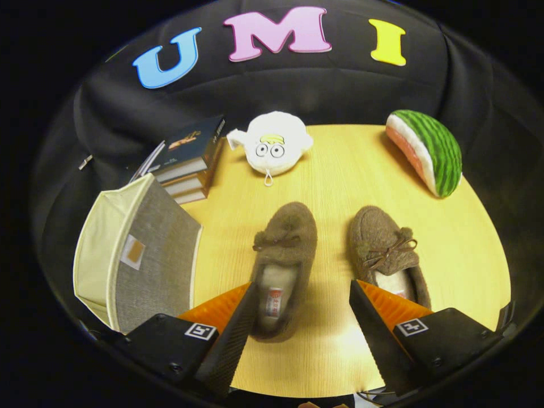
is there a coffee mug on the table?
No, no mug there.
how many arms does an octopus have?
Eight
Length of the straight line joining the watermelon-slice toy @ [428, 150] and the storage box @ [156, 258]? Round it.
approximately 49 cm
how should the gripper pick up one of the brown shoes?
Pinch it gently by the rim of the opening or across the heel, then lift it straight up.
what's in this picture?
A wooden table seen through a wide-angle gripper camera, with a pair of brown shoes, a fabric bin, some books, a white plush with a face and a watermelon-slice plush, plus colorful letters on a black cloth behind.
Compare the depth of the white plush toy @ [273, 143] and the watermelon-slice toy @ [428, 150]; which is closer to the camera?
the watermelon-slice toy
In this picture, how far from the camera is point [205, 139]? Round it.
approximately 40 cm
